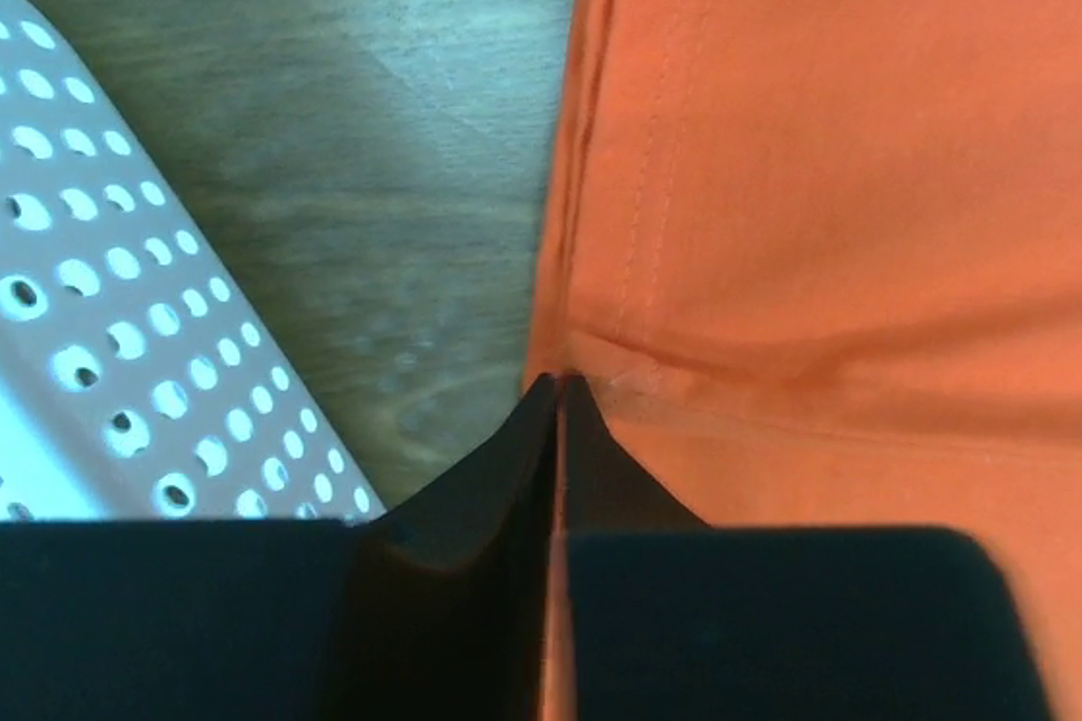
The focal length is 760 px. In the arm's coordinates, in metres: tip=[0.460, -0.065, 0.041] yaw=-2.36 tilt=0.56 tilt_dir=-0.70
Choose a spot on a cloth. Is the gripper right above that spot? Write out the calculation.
Cloth: pixel (870, 263)
Where the gripper would land: (570, 343)
Gap right in the picture ~ 0.063 m
Gap up in the picture ~ 0.019 m
Picture right, in the arm's axes = (cos(yaw), sin(yaw)) = (cos(-2.36), sin(-2.36)) = (-0.710, -0.704)
Picture up, in the arm's axes = (-sin(yaw), cos(yaw)) = (0.704, -0.710)
Move = gap right * picture right + gap up * picture up = 0.063 * (-0.710, -0.704) + 0.019 * (0.704, -0.710) = (-0.031, -0.058) m
Goal = tip + move = (0.460, -0.065) + (-0.031, -0.058) = (0.429, -0.123) m
Length of the move = sqrt((-0.031)**2 + (-0.058)**2) = 0.066 m
Lined up (within 0.02 m)? 0.066 >= 0.02, so no
